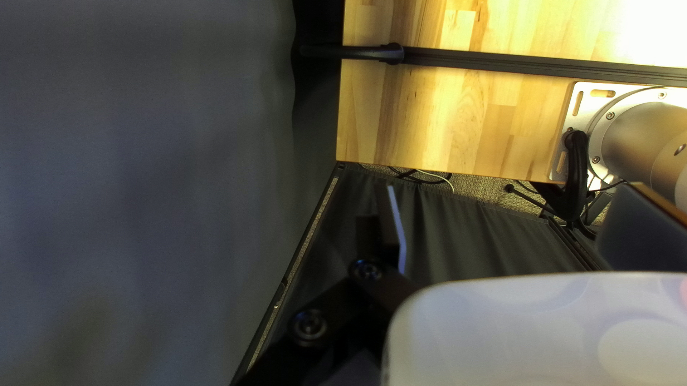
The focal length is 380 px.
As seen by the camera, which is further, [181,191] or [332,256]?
[332,256]

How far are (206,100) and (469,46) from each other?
313mm

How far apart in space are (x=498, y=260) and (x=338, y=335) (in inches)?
37.40

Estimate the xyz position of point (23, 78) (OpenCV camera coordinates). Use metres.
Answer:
(-0.182, -0.068, 0.216)

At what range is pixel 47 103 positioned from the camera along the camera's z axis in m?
0.23

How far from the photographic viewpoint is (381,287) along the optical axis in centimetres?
9.7

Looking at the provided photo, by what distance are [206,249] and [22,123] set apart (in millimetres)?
243

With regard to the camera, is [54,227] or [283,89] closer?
[54,227]

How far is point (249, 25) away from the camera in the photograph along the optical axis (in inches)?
17.93

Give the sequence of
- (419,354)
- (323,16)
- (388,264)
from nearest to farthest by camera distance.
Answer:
1. (419,354)
2. (388,264)
3. (323,16)

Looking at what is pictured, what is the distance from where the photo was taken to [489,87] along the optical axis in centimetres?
47.3

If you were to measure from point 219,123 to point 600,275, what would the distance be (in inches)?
16.05

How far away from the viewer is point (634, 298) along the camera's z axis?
7.3 centimetres

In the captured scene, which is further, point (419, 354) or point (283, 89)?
point (283, 89)

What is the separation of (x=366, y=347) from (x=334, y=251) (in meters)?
0.70

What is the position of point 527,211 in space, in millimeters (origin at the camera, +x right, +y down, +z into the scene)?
(580, 42, 1196)

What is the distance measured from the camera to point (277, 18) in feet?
1.74

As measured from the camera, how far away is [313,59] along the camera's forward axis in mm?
475

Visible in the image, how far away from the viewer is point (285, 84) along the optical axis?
0.60 metres

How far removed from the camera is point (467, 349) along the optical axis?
66mm

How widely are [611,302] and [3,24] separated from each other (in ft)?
0.95

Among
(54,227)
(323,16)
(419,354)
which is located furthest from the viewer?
(323,16)

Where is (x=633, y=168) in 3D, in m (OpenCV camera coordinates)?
(0.312, -0.032, 0.409)
